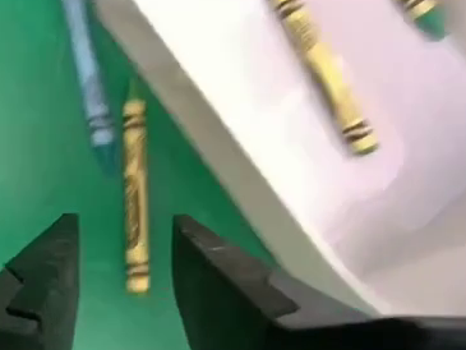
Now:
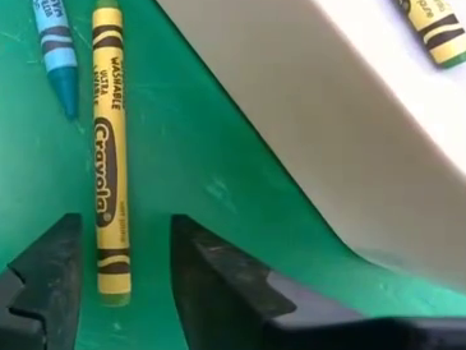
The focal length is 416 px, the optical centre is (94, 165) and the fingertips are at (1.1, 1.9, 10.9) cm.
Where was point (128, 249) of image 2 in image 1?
[147, 263]
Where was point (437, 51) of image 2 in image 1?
[353, 145]
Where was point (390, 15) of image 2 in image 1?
[322, 120]
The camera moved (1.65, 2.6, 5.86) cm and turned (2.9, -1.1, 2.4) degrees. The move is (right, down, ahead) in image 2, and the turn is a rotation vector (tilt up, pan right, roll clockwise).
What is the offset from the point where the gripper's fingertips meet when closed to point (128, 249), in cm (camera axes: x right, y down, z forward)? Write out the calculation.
In image 1: (147, 263)
Lens distortion: small
Corrected for the turn = (147, 263) rotated by (-2.9, 1.1, -2.4) degrees = (160, 283)
Parallax in y = 283 - 249 = 34 px
Pixels from centre = 283 - 165 = 118 px
Depth = (focal length * move down - pixels from centre * move ahead) / parallax = (416 * 2.6 - 118 * 5.86) / 34 = (1081.6 - 691.48) / 34 = 390.12 / 34 = 11.5 cm
Right of the camera = (x - centre x) * depth / focal length = (128 - 94) * 11.5 / 416 = 0.9 cm
Down from the camera = (y - centre y) * depth / focal length = (249 - 165) * 11.5 / 416 = 2.3 cm
Offset = (right, down, depth) - fingertips = (0.9, 2.3, 11.5) - (1.1, 1.9, 10.9) = (-0.2, 0.4, 0.6) cm
Is that point where the fingertips would close? yes
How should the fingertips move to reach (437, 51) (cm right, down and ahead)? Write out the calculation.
In image 1: (353, 145)
Lens distortion: small
Corrected for the turn = (353, 145) rotated by (-2.9, 1.1, -2.4) degrees = (363, 155)
Parallax in y = 155 - 51 = 104 px
Pixels from centre = 155 - 165 = -10 px
Depth = (focal length * move down - pixels from centre * move ahead) / parallax = (416 * 2.6 - (-10) * 5.86) / 104 = (1081.6 - (-58.6)) / 104 = 1140.2 / 104 = 11.0 cm
Right of the camera ≈ 9.2 cm
Down from the camera ≈ -3.1 cm
Offset = (right, down, depth) - fingertips = (9.2, -3.1, 11.0) - (1.1, 1.9, 10.9) = (8.1, -5.0, 0.1) cm
Is that point where the fingertips would close? no
